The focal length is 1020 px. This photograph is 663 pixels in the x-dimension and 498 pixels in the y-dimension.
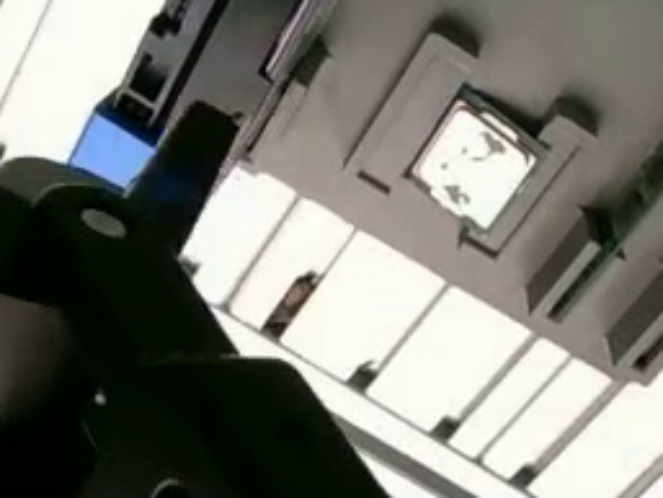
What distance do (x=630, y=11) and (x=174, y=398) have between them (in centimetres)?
27.0

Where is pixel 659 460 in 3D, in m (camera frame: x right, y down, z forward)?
(0.132, 0.085, 0.398)

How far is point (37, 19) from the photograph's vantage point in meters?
0.36

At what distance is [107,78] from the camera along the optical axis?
36.1 centimetres

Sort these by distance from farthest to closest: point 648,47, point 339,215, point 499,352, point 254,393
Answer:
point 499,352, point 339,215, point 648,47, point 254,393

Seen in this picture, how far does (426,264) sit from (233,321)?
0.08 m

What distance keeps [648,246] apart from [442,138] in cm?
8.3

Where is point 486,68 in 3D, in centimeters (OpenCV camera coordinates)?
(5.0, -5.7, 33.3)

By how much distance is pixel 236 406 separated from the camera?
8.6 centimetres

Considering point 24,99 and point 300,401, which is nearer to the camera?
point 300,401

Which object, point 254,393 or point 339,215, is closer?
point 254,393

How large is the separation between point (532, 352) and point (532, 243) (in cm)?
5.2

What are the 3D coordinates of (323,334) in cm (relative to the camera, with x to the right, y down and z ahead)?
(-0.3, 3.3, 39.3)

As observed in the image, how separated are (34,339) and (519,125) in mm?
257

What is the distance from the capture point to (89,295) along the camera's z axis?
0.328 feet

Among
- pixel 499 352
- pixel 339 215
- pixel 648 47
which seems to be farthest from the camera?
pixel 499 352

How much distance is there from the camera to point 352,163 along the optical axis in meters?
0.34

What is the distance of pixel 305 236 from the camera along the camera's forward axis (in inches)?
14.82

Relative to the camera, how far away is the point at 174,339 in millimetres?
97

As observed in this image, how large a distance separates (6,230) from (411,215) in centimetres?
25.5

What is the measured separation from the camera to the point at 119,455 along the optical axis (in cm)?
9.2

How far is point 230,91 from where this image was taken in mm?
193
